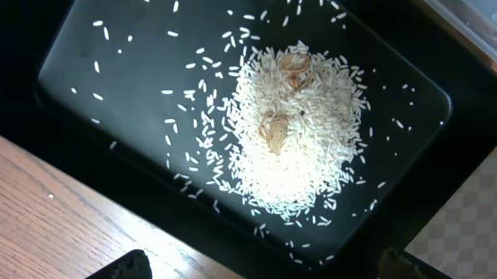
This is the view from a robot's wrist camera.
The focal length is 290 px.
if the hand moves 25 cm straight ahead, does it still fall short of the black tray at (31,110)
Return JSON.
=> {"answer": false}
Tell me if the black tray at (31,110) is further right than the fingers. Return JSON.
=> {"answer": false}
